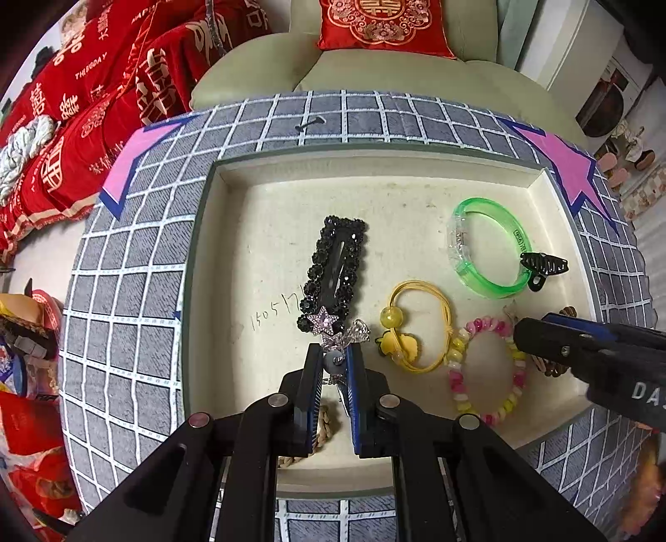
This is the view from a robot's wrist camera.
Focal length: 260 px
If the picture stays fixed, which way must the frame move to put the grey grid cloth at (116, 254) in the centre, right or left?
left
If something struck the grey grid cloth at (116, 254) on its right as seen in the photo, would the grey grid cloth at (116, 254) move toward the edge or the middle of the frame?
the edge
